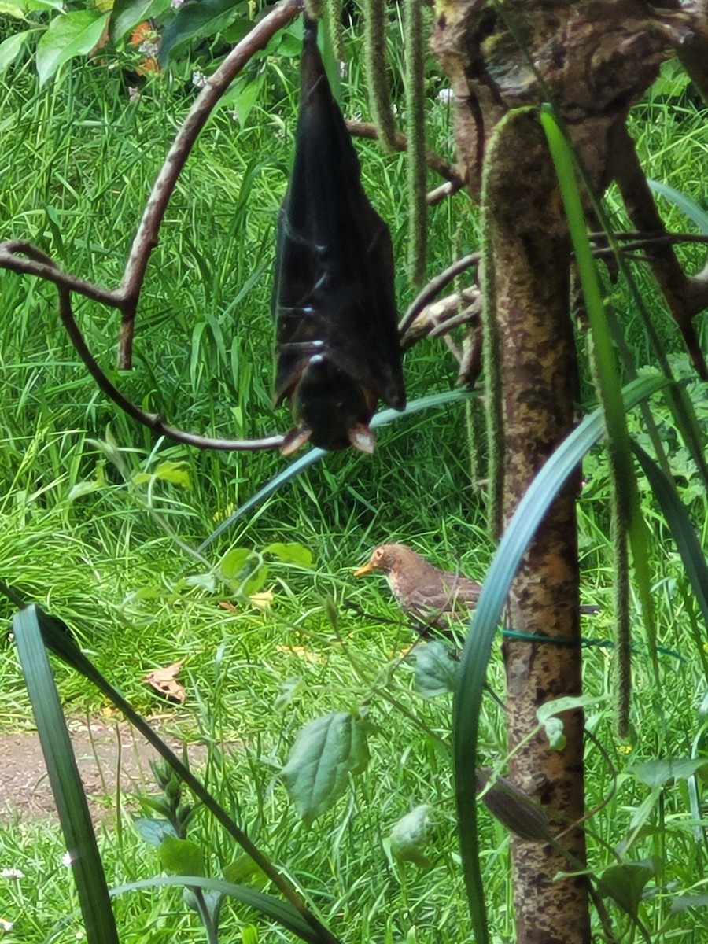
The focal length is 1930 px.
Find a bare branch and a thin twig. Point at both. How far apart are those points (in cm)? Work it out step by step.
Bare branch: at (136, 410), depth ≈ 154.2 cm
Thin twig: at (402, 146), depth ≈ 139.8 cm
Offset across the image ≈ 27.9 cm
Depth offset = 154.2 - 139.8 = 14.4 cm
Distance = sqrt(offset across the image^2 + depth offset^2) = sqrt(27.9^2 + 14.4^2) = 31.4 cm
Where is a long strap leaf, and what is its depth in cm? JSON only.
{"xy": [320, 454], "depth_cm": 153.7}
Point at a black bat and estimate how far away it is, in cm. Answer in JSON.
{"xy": [331, 283], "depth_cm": 130.0}
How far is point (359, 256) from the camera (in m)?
1.307
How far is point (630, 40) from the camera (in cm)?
128.4
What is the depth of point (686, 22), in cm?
127.1
